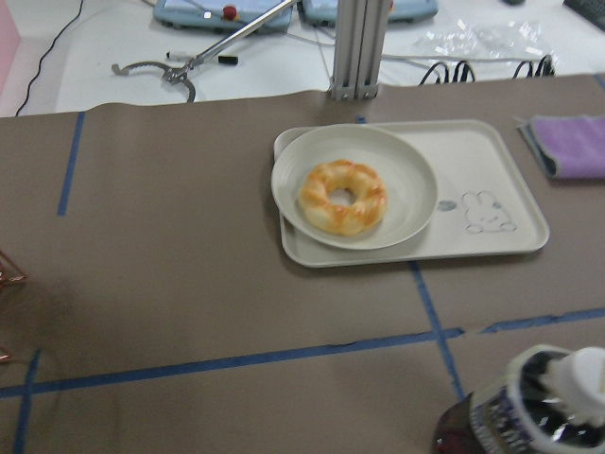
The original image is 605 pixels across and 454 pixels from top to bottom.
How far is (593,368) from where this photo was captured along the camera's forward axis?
24.6 cm

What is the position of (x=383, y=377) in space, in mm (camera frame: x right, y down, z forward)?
(76, 141, 419)

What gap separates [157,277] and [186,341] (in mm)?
84

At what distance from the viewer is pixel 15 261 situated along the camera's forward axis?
0.49 meters

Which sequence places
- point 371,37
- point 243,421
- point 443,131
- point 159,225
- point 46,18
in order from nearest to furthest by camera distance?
point 243,421
point 159,225
point 371,37
point 443,131
point 46,18

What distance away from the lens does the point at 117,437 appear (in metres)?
0.39

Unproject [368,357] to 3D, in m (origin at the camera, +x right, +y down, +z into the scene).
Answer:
(0.064, 0.125, 0.430)

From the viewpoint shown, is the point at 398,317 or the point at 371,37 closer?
the point at 398,317

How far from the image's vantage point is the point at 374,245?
490mm

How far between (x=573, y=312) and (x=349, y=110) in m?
0.39

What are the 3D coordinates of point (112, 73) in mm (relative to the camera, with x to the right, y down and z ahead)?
(-372, -304, 856)

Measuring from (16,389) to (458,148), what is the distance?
57.6cm

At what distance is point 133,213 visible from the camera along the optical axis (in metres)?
0.53

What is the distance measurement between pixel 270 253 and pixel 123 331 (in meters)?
0.17

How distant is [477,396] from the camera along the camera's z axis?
322 mm

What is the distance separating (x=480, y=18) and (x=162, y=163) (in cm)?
82.6

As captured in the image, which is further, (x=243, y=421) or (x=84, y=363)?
(x=84, y=363)

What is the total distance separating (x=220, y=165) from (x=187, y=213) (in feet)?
0.28

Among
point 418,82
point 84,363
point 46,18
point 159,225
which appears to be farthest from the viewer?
point 46,18

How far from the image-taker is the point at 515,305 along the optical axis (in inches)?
18.26

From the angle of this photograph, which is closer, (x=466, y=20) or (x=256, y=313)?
(x=256, y=313)

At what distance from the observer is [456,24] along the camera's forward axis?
3.219 feet

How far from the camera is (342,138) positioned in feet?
1.91
